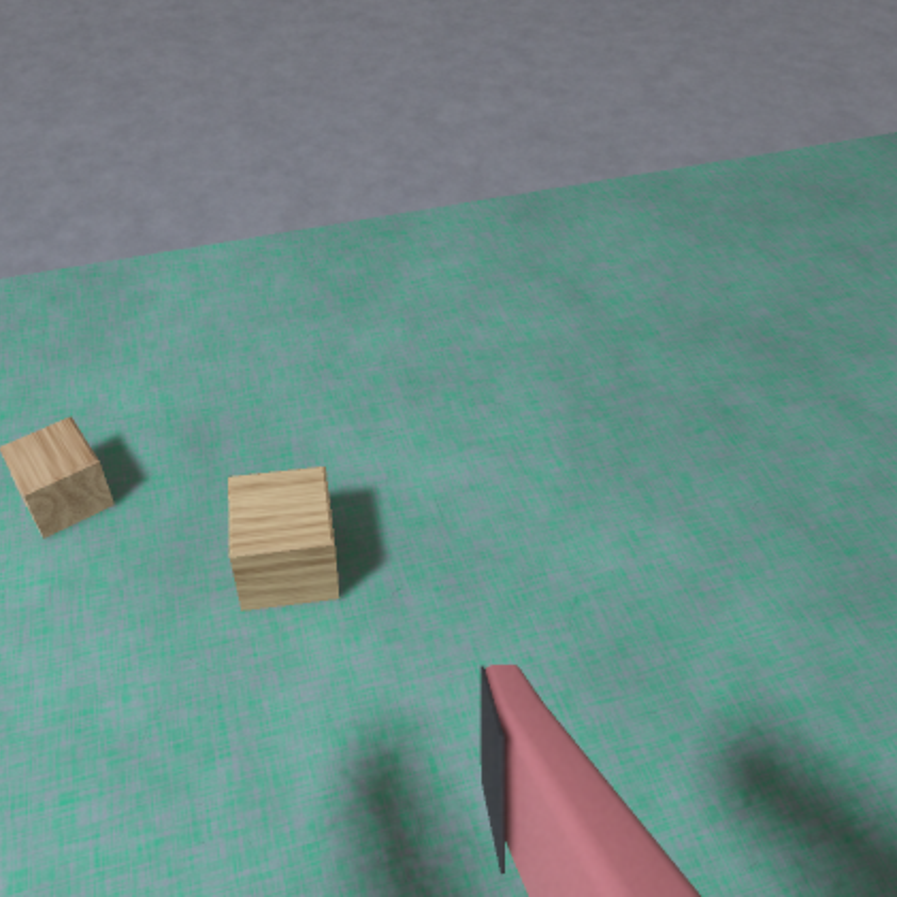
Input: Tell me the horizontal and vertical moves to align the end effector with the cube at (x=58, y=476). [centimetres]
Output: left 9.7, up 1.0
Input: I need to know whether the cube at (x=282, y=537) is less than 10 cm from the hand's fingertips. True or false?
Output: false
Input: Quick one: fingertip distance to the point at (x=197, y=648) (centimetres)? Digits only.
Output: 18.6
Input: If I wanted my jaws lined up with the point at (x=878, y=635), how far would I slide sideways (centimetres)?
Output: right 21.7
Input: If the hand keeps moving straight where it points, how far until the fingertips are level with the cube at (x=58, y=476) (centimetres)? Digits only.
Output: 20.1
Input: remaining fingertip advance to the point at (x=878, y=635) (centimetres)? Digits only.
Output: 17.3
